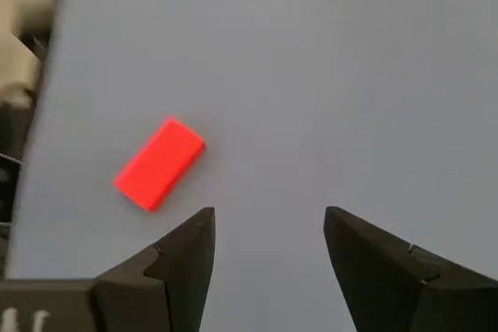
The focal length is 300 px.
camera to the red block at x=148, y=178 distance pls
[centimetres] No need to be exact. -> 21 centimetres
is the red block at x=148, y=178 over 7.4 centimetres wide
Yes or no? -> no
